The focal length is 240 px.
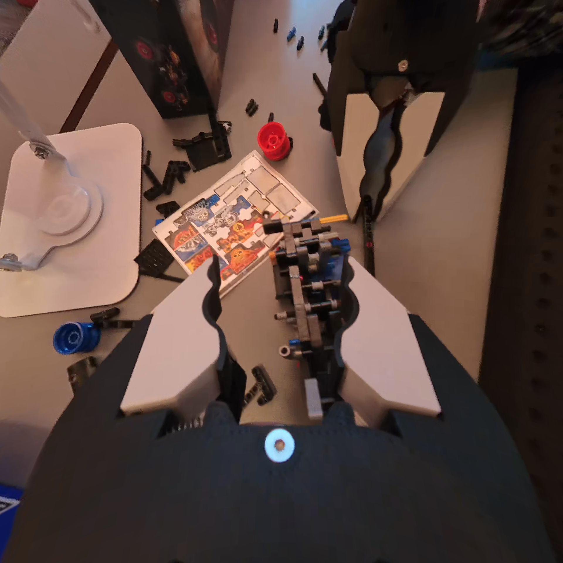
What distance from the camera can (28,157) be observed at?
0.290m

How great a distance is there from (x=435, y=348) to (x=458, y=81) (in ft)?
0.623

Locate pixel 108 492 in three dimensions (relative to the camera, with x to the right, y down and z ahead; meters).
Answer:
(-0.031, 0.038, 0.043)

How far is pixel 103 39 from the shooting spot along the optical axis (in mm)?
332

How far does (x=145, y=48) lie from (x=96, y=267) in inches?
8.55

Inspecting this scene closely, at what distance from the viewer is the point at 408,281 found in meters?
0.224

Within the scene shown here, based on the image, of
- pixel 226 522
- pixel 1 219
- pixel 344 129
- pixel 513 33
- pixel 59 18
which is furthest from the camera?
pixel 59 18

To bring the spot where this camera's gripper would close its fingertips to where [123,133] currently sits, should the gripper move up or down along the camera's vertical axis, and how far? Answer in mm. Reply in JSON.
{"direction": "up", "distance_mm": 165}

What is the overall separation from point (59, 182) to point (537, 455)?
20.14 inches

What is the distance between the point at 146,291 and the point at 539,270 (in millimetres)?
357

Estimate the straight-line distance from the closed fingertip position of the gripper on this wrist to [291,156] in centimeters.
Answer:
16.9

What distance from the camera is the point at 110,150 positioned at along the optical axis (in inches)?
11.16

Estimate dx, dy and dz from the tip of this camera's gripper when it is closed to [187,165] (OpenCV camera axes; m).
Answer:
(-0.106, -0.115, 0.114)

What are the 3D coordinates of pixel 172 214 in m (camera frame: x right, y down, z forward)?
(-0.117, -0.072, 0.252)

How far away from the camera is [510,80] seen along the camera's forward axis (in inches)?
10.28

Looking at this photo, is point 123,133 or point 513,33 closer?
point 513,33

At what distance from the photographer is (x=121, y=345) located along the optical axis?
7.6 cm

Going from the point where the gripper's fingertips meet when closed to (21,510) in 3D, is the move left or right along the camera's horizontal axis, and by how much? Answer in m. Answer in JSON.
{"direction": "left", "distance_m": 0.048}

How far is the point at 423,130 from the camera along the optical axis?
177mm

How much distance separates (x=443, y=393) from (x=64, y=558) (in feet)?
0.268

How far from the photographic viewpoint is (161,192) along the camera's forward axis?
26.6 centimetres

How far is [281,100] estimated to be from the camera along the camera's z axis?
0.928 ft

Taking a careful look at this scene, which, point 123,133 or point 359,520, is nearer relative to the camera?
point 359,520

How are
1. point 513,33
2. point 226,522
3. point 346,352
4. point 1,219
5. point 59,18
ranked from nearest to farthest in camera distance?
point 226,522 → point 346,352 → point 513,33 → point 1,219 → point 59,18

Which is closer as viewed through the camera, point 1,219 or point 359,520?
point 359,520

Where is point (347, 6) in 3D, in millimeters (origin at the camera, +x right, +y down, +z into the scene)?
(47, -198, 170)

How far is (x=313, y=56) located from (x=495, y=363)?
15.18 inches
